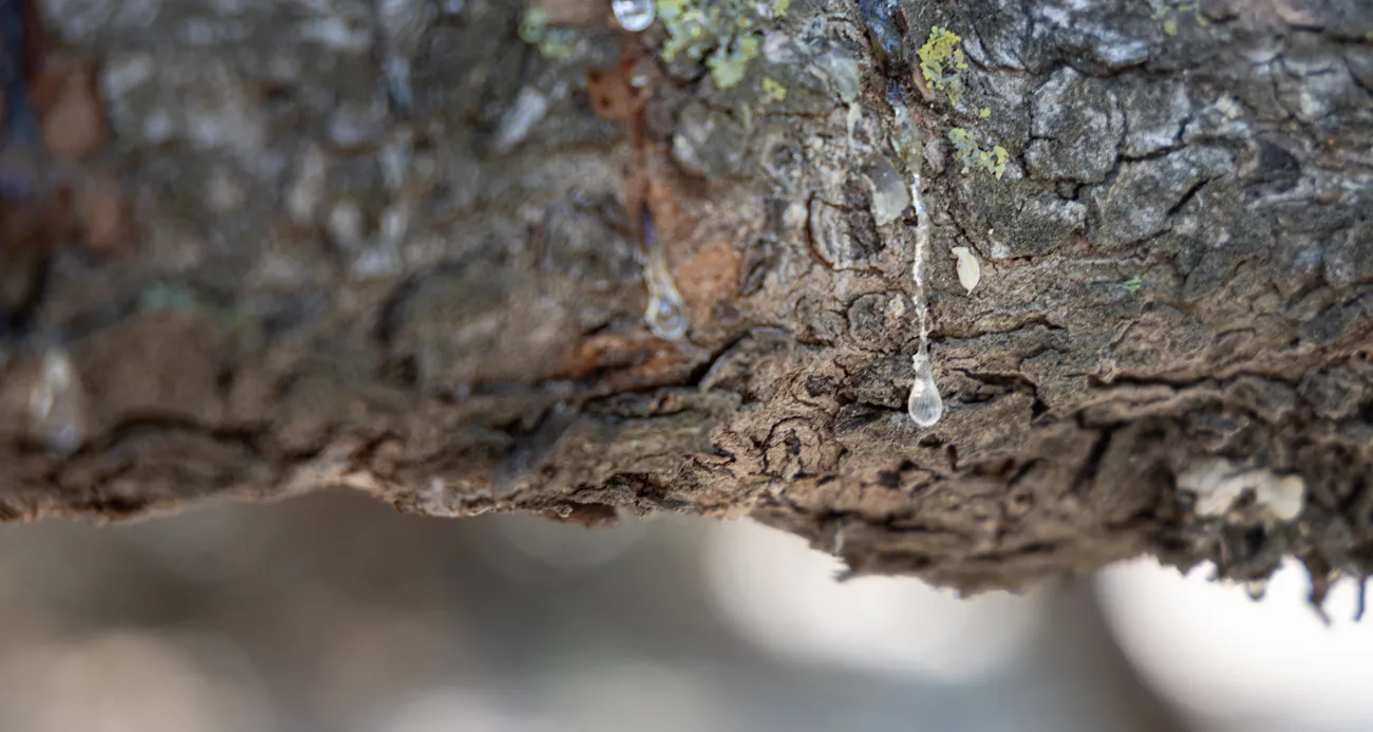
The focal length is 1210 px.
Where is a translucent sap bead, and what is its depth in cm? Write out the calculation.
Position in the image: (58, 404)
Edges: (55, 349), (60, 452)
Apparent size = √((60 − 55)² + (452 − 349)²) = 103 px
Actual size ≈ 1.3 cm
Distance from the camera = focal length × actual size ÷ apparent size = 1210 × 1.3 ÷ 103 = 15.3 cm
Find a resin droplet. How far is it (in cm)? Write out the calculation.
Position in the image: (660, 286)
Edges: (643, 207), (673, 339)
Apparent size = √((673 − 643)² + (339 − 207)²) = 135 px
Actual size ≈ 1.9 cm
Distance from the camera = focal length × actual size ÷ apparent size = 1210 × 1.9 ÷ 135 = 17.0 cm
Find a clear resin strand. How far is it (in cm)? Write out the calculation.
Position in the image: (911, 158)
Edges: (898, 90), (928, 425)
Apparent size = √((928 − 898)² + (425 − 90)²) = 336 px
Actual size ≈ 5.4 cm
Distance from the camera = focal length × actual size ÷ apparent size = 1210 × 5.4 ÷ 336 = 19.4 cm
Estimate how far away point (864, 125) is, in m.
0.18
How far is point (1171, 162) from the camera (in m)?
0.20
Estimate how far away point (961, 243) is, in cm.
18.9
